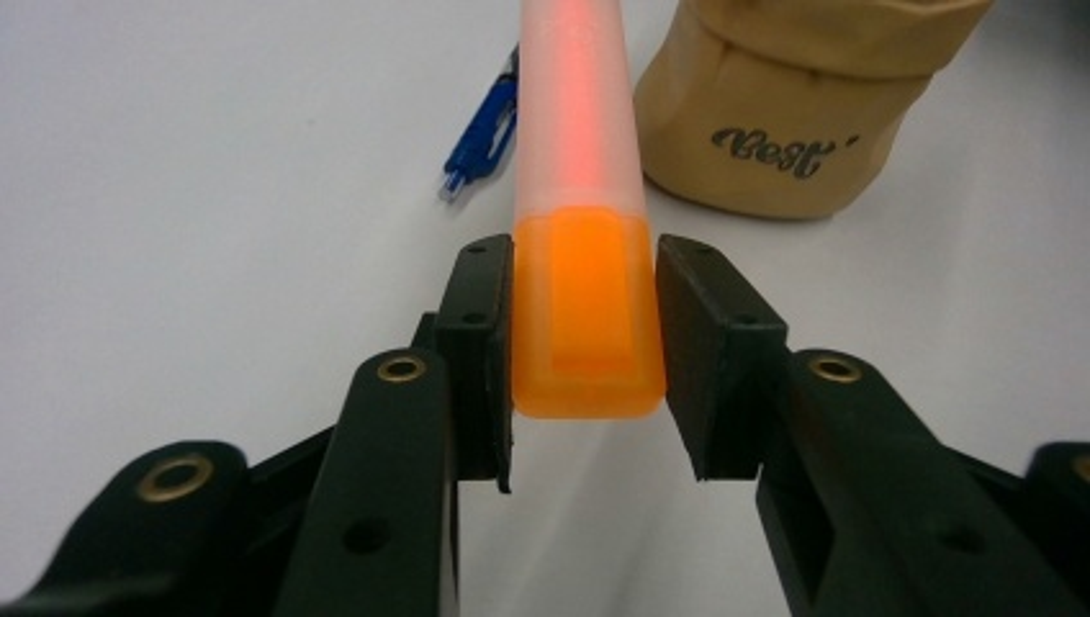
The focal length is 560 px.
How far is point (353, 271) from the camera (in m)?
0.18
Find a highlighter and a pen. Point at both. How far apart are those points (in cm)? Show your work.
Highlighter: at (587, 374), depth: about 8.1 cm
Pen: at (474, 158), depth: about 19.6 cm
Difference in the image plane: about 6.9 cm
Depth difference = 19.6 - 8.1 = 11.5 cm
Straight-line distance = sqrt(difference in the image plane^2 + depth difference^2) = sqrt(6.9^2 + 11.5^2) = 13.4 cm
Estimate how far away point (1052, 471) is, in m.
0.06
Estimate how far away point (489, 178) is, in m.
0.20
